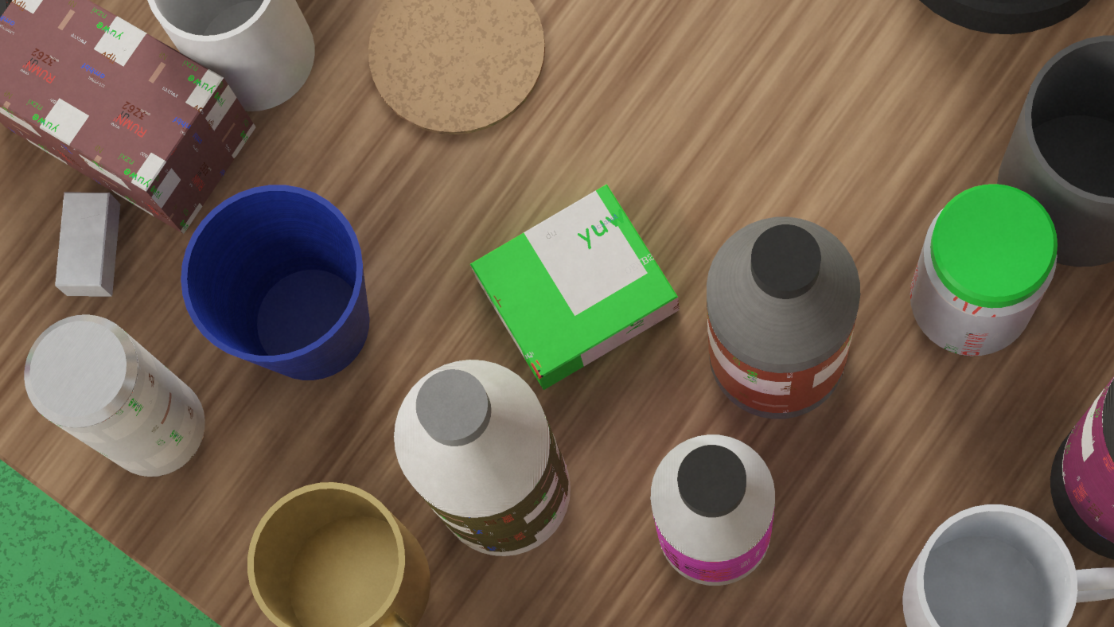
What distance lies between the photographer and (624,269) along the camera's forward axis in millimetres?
1046

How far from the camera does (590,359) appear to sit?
1.056 metres

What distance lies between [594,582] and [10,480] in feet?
3.435

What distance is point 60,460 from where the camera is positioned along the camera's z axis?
1073 millimetres

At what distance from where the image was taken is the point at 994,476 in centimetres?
103.1

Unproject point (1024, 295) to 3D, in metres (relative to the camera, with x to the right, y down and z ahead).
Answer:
(0.214, -0.008, 0.950)

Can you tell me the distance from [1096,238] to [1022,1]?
0.135 m

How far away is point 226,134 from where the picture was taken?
42.50 inches

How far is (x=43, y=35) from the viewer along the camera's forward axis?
1.053 metres

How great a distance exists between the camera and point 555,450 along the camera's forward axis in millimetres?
960

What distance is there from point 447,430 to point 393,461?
213 mm

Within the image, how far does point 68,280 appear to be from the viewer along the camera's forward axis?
107.5 centimetres

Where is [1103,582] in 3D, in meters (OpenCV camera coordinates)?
(0.249, 0.123, 0.944)

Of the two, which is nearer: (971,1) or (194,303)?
(194,303)

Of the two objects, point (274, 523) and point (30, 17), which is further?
point (30, 17)

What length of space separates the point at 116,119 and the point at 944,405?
17.31 inches
